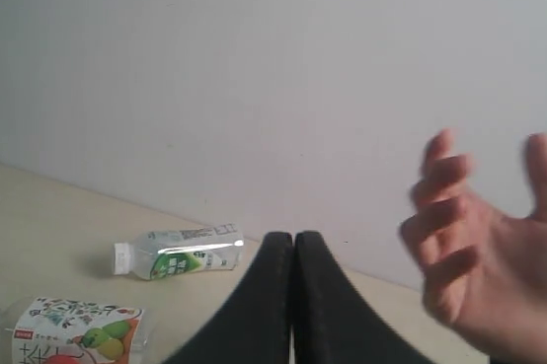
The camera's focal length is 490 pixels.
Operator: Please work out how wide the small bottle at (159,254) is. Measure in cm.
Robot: 5.6 cm
